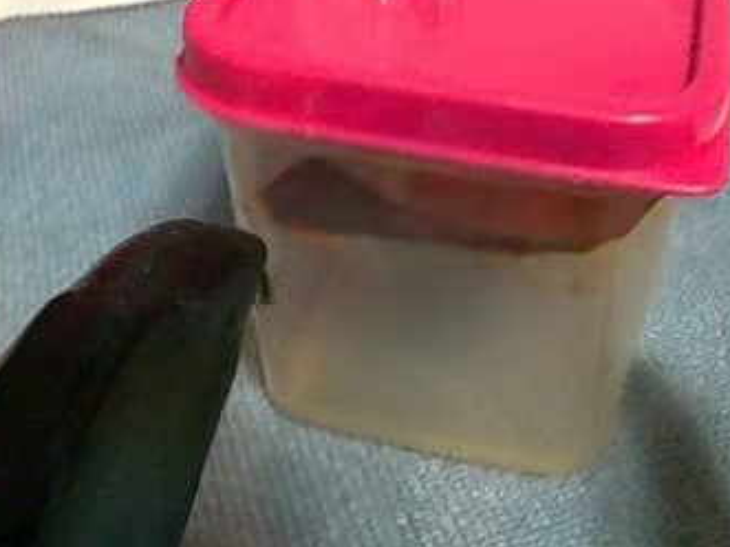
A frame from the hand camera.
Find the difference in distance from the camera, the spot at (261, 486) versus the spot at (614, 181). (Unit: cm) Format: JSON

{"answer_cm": 3.8}

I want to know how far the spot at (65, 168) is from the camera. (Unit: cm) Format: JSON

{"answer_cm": 18.8}

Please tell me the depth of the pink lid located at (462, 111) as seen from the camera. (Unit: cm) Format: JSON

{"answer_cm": 9.2}

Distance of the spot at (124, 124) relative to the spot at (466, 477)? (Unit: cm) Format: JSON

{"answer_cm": 11.7}

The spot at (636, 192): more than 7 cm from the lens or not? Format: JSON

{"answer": true}

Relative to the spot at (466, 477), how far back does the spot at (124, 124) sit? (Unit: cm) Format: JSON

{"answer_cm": 7.3}

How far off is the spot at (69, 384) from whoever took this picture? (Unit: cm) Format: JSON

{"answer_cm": 6.8}

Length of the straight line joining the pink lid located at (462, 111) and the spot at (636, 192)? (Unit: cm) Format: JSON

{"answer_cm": 2.1}

